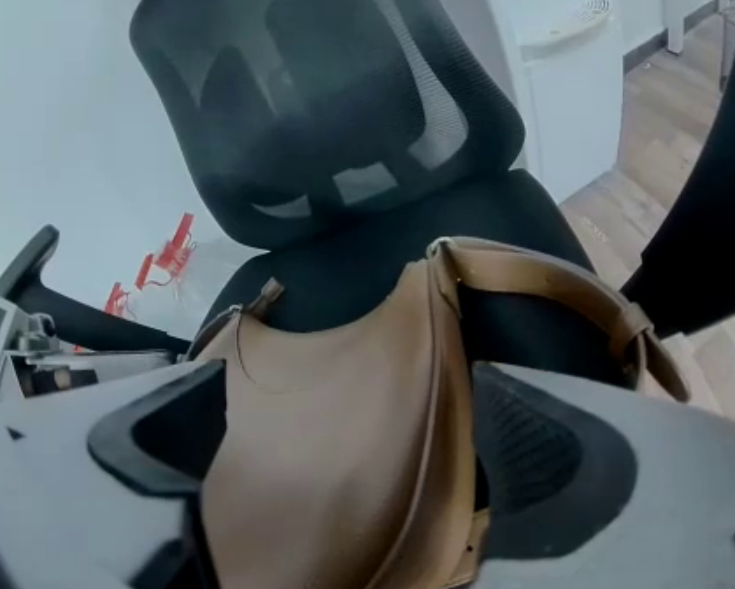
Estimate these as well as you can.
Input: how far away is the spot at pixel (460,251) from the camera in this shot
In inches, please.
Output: approx. 7.1 inches
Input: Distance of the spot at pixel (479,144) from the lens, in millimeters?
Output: approx. 264 millimeters
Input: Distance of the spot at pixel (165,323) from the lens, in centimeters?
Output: approx. 52.6 centimeters
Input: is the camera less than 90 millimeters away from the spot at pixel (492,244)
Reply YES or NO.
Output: NO
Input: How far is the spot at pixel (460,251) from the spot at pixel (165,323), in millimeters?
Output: approx. 643 millimeters
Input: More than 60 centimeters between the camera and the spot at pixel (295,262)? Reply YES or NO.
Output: NO
